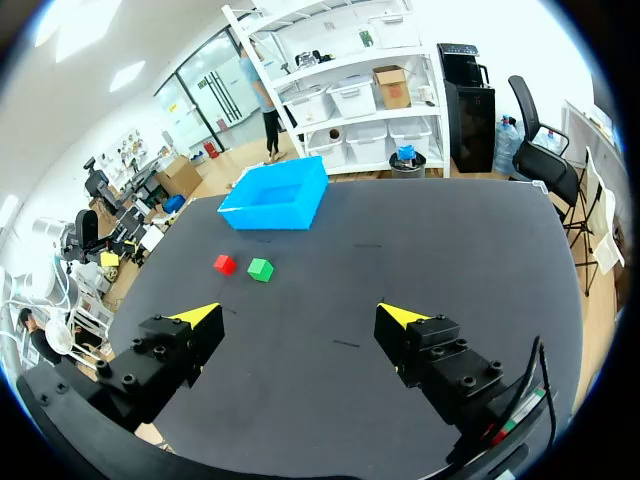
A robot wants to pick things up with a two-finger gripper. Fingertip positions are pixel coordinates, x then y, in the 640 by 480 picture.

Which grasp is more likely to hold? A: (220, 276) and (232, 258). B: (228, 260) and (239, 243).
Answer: A

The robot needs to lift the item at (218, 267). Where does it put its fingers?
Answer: [[217, 271], [237, 261]]

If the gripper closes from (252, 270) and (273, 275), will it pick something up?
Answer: Yes

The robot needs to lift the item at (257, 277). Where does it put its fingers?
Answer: [[256, 284], [272, 261]]

